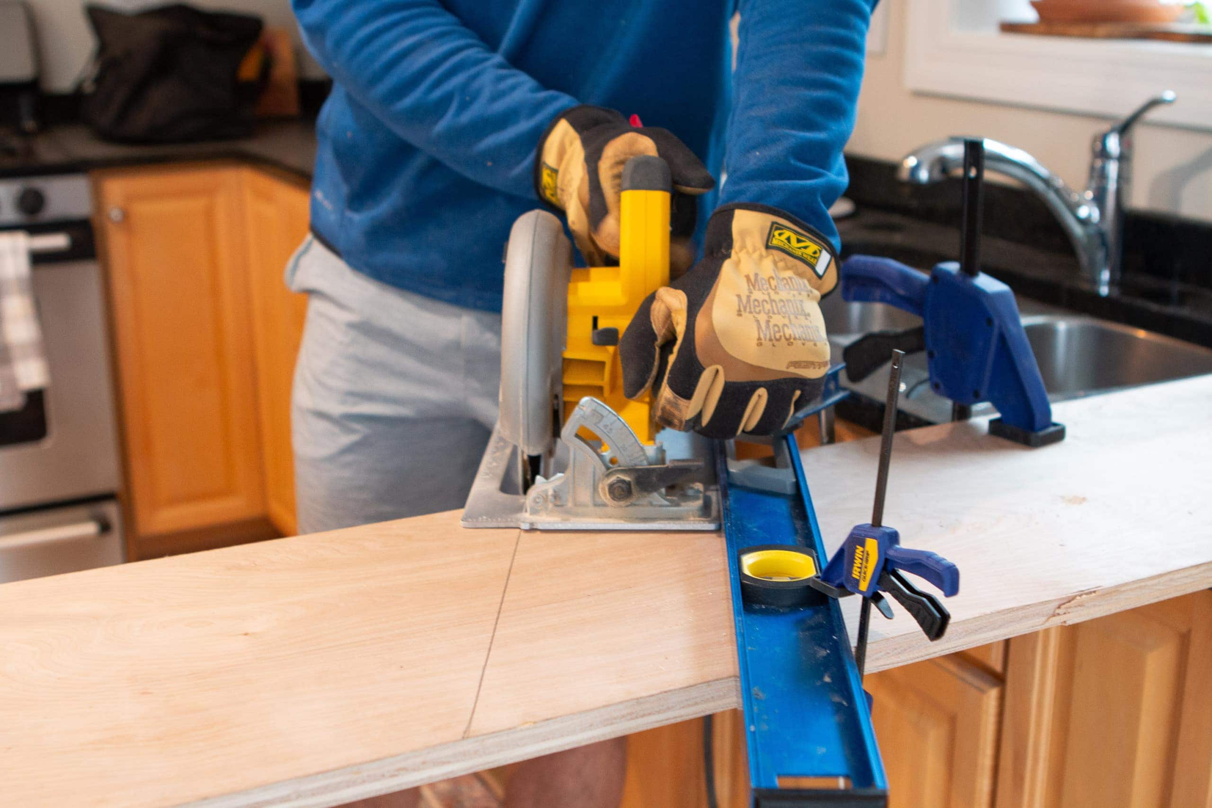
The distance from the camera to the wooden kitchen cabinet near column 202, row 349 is two hundred sixty centimetres.
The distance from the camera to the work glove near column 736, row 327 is one hundred ten centimetres.
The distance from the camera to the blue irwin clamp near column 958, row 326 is one hundred thirty-four centimetres.
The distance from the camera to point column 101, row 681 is one hundred two centimetres.
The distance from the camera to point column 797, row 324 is one hundred twelve centimetres.
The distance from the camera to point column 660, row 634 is one hundred five centimetres.
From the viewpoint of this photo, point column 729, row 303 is one hundred eleven centimetres away.
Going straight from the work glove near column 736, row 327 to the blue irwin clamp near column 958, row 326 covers thirty centimetres.
